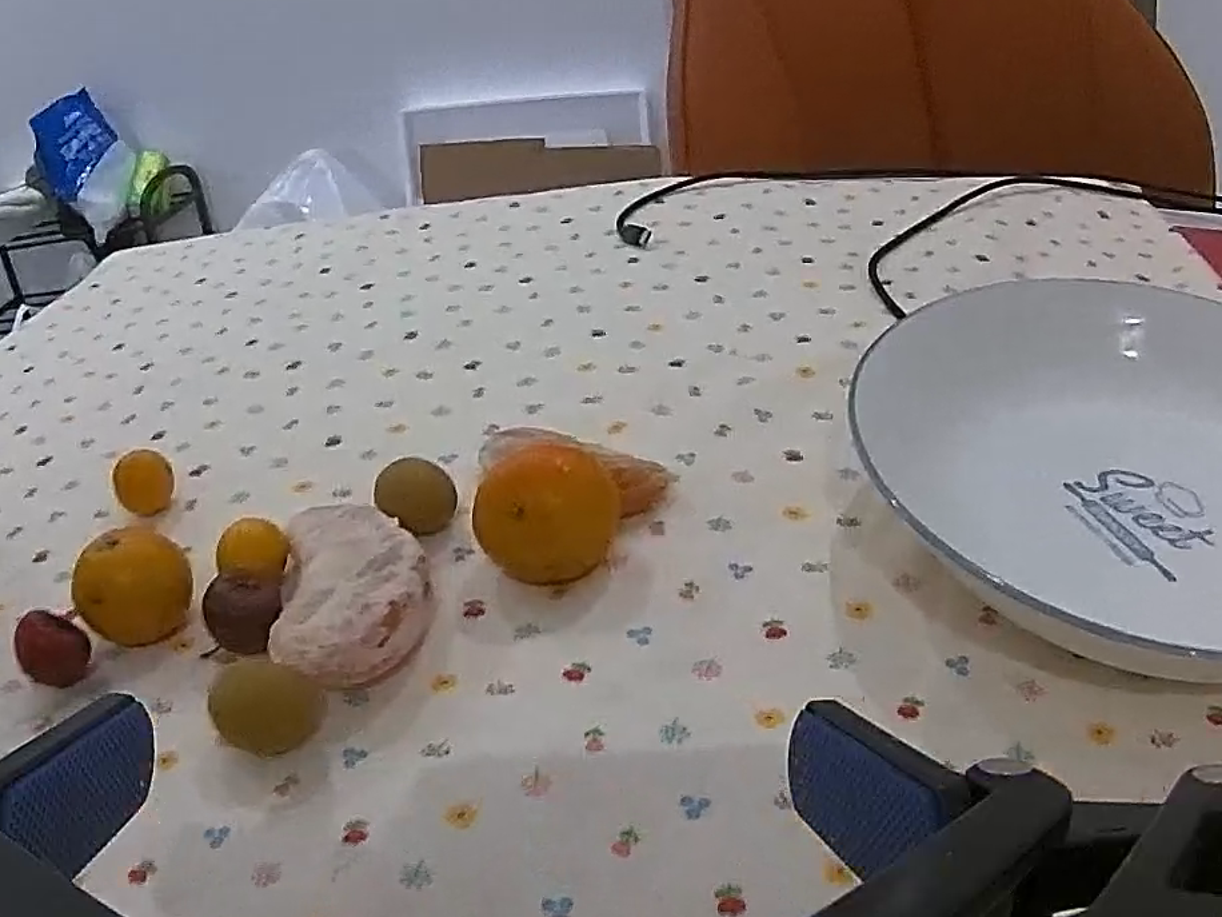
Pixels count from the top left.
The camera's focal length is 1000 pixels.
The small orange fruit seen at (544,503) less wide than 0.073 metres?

yes

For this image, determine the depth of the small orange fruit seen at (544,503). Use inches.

approx. 11.1 inches

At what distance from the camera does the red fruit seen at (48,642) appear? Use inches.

approx. 11.3 inches

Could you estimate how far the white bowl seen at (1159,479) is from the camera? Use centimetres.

approx. 27.4 centimetres

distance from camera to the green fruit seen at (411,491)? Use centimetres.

approx. 32.6 centimetres

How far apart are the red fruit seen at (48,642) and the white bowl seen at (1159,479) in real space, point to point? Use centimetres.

approx. 36.4 centimetres

